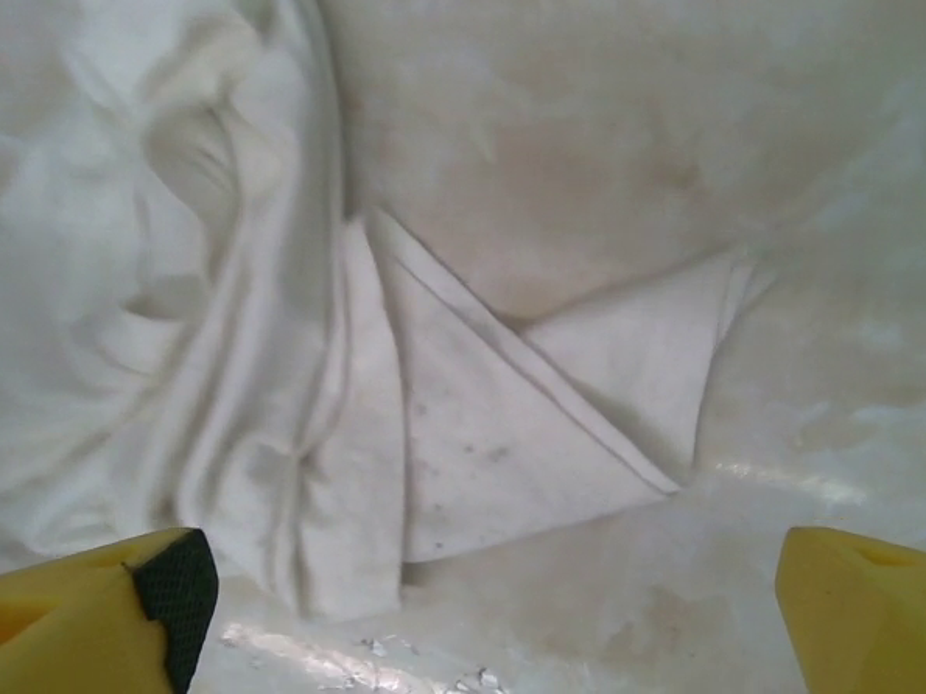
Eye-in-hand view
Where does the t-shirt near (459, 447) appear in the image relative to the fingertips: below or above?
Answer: above
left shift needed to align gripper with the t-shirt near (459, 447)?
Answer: yes
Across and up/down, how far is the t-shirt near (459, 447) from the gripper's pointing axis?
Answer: left 1.3 centimeters, then down 8.2 centimeters
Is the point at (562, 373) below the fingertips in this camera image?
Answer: no
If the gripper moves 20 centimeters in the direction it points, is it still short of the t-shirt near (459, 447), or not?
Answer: no
